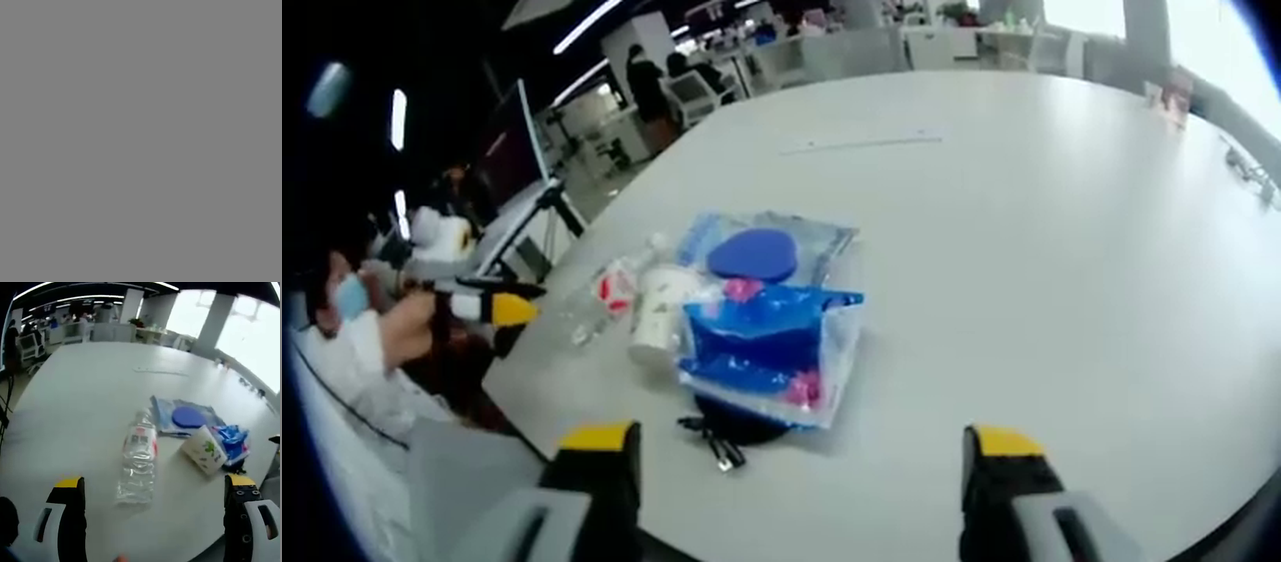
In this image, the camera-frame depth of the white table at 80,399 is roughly 304 mm.
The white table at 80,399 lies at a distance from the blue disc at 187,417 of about 287 mm.
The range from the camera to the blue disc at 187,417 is 306 mm.
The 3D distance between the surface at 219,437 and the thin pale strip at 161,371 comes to 401 mm.
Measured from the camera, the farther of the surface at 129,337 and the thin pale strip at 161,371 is the surface at 129,337.
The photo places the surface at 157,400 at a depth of 304 mm.
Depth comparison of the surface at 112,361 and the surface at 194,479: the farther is the surface at 112,361.
